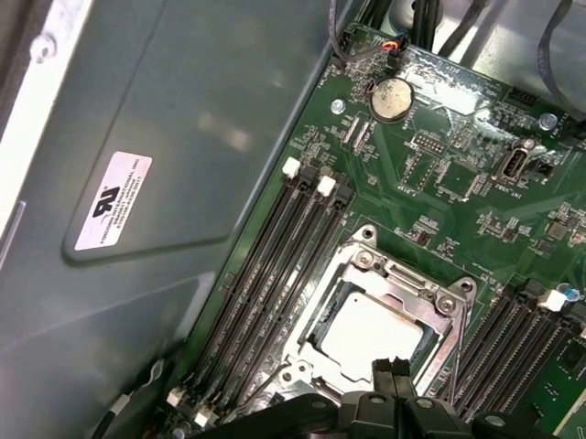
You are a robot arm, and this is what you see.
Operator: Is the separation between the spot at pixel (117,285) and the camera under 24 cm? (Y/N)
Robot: Y.
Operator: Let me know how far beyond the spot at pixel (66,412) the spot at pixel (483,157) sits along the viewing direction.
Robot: 3.4 cm.
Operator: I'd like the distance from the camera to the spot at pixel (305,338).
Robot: 19.5 cm.
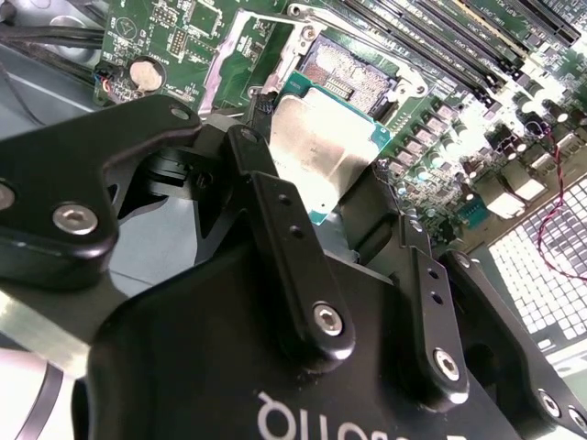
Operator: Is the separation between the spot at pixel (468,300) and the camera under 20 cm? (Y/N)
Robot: Y.
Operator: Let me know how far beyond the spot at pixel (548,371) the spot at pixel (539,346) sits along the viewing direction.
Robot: 11.9 cm.
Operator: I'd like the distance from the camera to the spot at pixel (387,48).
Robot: 21.6 cm.
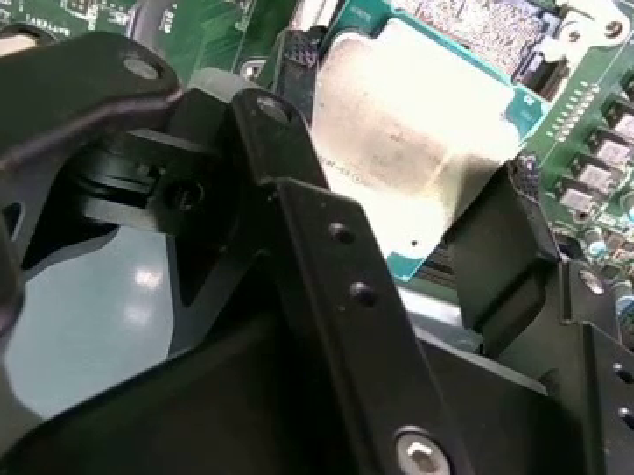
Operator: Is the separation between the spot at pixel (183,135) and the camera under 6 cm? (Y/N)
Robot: N.
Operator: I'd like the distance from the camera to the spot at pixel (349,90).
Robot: 14.6 cm.
